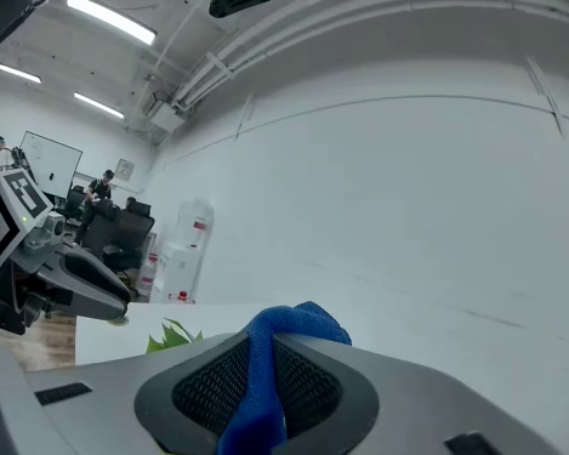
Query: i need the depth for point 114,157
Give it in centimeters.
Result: 391.3 centimeters
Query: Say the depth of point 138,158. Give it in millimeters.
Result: 4527 millimeters
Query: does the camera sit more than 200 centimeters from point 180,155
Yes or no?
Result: Yes
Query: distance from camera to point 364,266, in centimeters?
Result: 85.9 centimeters
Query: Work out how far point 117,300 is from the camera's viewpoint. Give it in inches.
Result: 5.4 inches
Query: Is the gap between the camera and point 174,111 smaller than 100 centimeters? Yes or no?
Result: No
